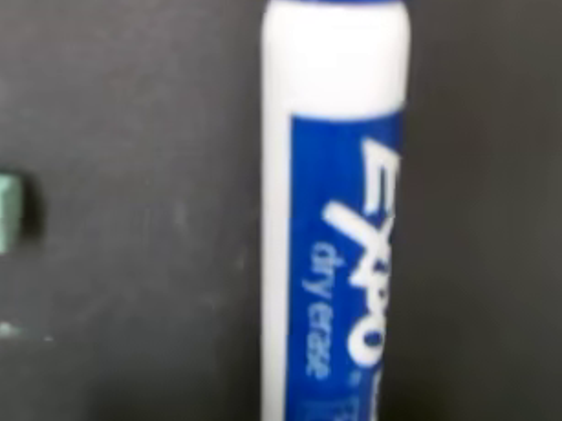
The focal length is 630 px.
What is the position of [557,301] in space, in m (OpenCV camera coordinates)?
(0.046, 0.015, 0.103)

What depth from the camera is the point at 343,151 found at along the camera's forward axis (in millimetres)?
70

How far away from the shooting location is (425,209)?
0.09 meters

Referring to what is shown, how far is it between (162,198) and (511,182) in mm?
51

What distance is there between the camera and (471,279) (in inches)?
3.93

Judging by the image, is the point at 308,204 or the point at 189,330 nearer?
the point at 308,204

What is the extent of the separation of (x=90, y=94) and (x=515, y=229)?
6.4 cm

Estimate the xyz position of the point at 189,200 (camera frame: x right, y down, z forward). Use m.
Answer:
(-0.013, -0.001, 0.090)

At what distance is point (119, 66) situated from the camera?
81 mm

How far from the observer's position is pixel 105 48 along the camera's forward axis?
0.08 m

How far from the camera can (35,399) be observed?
0.10 m

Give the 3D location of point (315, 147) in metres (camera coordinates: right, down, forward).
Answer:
(0.004, -0.007, 0.070)

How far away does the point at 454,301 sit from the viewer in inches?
4.00

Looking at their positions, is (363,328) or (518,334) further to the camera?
(518,334)

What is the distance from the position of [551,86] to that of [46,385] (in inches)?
3.46

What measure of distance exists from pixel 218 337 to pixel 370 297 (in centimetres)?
3.1

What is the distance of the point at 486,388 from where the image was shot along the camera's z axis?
0.11 metres

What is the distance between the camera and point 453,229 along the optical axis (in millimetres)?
95
